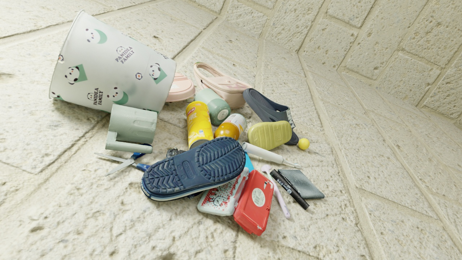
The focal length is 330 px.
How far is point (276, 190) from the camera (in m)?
0.855
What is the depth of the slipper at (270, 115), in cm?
116.3
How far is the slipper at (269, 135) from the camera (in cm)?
107.7
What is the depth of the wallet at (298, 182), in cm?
94.7
